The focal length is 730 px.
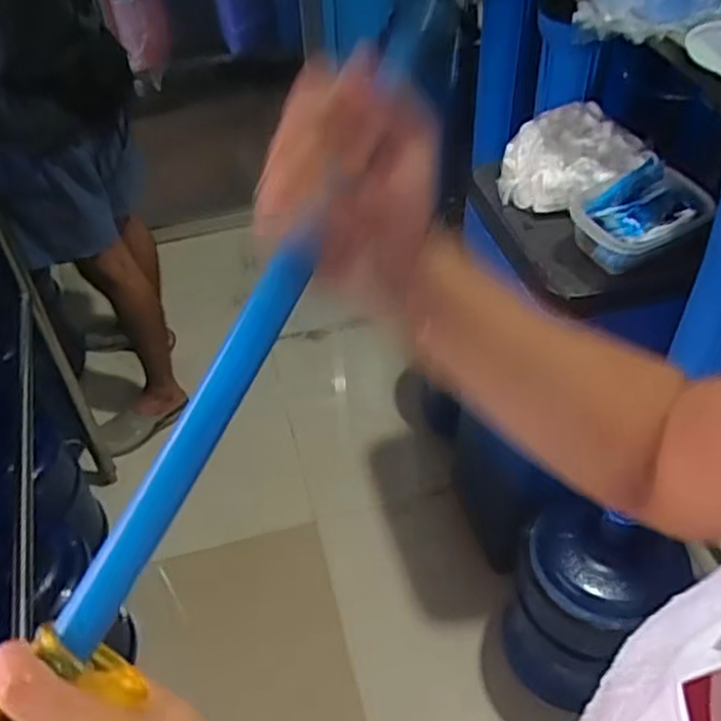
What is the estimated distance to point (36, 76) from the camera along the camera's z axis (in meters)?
1.17

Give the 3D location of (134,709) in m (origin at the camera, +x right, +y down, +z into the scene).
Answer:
(-0.091, 0.140, 0.294)

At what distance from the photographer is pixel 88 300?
81.39 inches

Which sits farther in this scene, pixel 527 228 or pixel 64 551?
pixel 64 551

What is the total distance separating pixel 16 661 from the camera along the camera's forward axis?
27.2 centimetres

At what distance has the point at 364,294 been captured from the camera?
1.228ft

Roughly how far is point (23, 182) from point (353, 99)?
1.12 meters

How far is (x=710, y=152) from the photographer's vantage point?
1209 mm

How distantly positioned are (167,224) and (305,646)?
50.71 inches

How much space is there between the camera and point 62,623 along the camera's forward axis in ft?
0.99

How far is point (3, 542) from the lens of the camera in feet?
3.77

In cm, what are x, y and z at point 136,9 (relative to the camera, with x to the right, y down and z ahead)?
(-76.8, -120.0, 250.4)

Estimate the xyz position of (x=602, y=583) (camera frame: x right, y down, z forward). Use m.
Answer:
(0.367, 0.339, 1.110)

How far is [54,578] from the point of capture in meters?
1.19

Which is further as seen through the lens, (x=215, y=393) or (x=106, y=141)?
(x=106, y=141)

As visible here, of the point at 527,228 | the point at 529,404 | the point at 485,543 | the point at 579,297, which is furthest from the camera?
the point at 485,543

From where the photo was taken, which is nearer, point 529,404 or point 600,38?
point 529,404

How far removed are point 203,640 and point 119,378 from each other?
0.75 meters

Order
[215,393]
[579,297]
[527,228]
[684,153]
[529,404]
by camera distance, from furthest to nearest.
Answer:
[684,153]
[527,228]
[579,297]
[529,404]
[215,393]

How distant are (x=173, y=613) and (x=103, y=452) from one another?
0.42 meters

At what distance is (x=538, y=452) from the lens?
43.4 cm

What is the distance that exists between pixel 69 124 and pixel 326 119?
43.01 inches

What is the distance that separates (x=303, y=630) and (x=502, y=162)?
1.05 m
